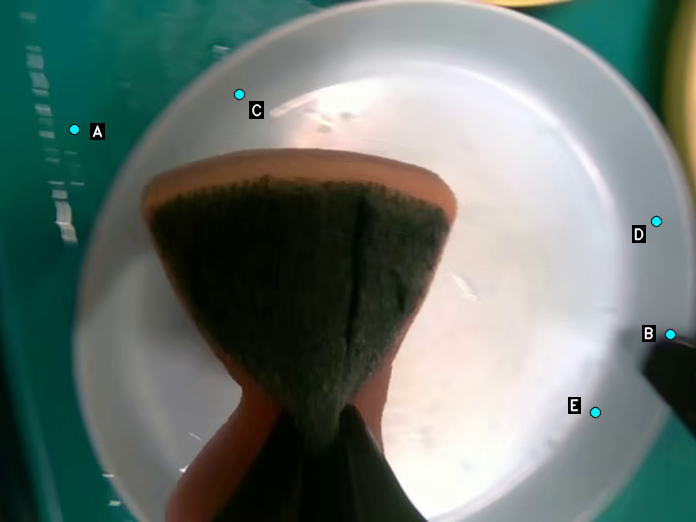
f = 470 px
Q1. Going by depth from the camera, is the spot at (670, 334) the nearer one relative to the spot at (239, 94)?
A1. No.

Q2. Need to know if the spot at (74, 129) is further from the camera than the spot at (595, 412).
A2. No.

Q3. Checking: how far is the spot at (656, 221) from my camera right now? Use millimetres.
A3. 170

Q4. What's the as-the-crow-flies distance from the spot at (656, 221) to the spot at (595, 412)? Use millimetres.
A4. 74

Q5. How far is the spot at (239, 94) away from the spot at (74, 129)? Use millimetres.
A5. 45

